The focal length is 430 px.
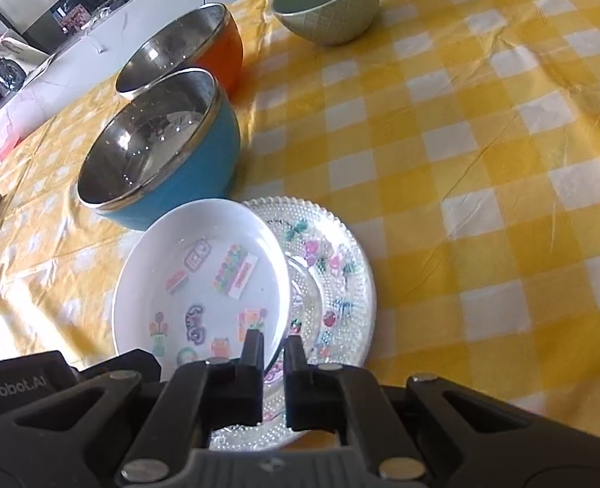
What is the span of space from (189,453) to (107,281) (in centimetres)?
28.4

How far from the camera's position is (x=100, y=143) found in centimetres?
29.8

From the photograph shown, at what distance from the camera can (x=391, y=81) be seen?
0.930 feet

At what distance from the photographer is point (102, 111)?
20.47 inches

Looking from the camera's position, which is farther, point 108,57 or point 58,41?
point 58,41

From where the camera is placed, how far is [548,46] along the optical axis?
235mm

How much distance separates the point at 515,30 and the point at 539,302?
0.203m

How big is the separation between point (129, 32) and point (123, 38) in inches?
1.42

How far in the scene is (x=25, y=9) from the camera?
1.485 metres

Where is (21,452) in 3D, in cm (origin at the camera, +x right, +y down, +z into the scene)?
(-4.3, 3.3, 5.2)

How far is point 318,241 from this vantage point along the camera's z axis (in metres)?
0.223

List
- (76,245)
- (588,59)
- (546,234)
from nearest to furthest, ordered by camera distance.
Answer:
(546,234), (588,59), (76,245)

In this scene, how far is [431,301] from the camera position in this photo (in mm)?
191

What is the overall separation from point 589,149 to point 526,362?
0.117m

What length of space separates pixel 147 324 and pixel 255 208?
0.334 ft

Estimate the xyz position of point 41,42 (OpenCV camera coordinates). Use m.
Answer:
(-1.225, -0.966, 1.660)

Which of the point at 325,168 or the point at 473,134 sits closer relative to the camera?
the point at 473,134

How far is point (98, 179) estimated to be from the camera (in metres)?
0.286

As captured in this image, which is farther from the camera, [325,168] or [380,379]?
[325,168]

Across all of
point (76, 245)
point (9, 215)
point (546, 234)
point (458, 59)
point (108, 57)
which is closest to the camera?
point (546, 234)

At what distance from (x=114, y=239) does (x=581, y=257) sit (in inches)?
12.86

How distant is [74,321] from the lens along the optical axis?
306mm

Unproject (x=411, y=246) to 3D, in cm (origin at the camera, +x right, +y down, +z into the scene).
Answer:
(5.5, 0.1, 21.1)
